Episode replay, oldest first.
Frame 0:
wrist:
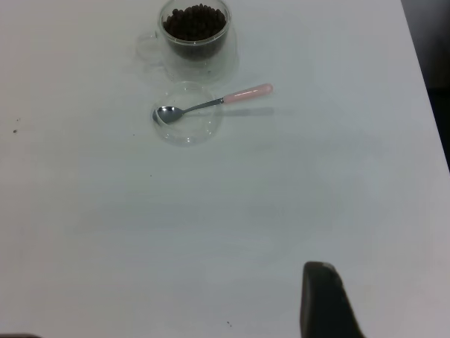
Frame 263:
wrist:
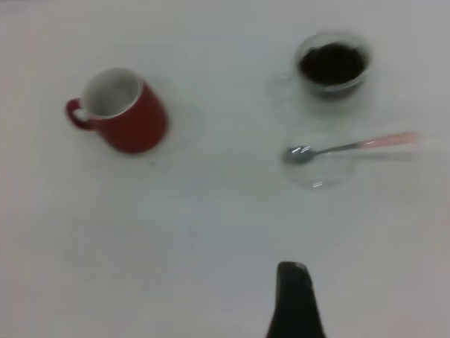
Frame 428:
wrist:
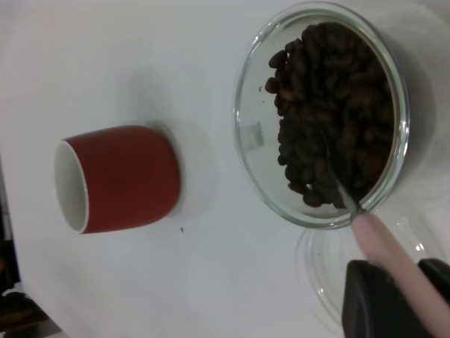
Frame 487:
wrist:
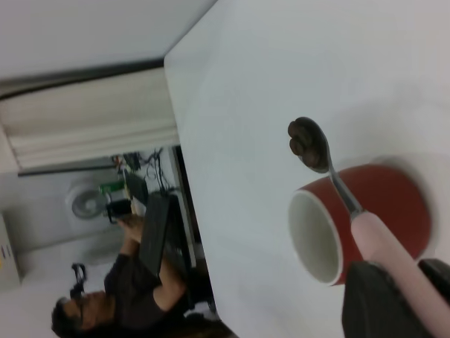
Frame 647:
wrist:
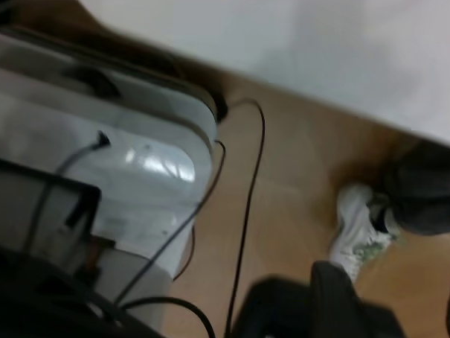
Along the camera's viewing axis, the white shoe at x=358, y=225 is 1273 mm out.
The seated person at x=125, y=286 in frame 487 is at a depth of 2072 mm.
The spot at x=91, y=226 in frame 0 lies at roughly 496 mm from the camera.
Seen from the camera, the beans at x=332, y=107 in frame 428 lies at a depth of 182 mm.
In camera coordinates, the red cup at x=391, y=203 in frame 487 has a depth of 341 mm.
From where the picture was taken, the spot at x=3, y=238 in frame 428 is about 1368 mm away.
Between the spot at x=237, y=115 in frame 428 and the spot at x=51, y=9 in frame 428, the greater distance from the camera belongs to the spot at x=51, y=9 in frame 428.
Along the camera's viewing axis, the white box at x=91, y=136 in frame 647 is 729 mm out.
